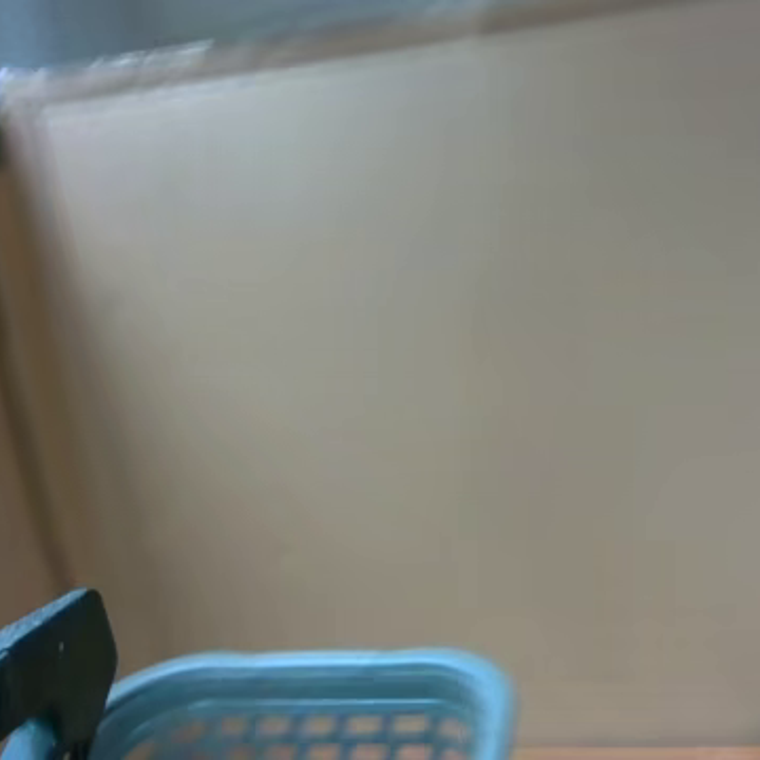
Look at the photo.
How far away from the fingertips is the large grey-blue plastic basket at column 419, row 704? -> 426 millimeters
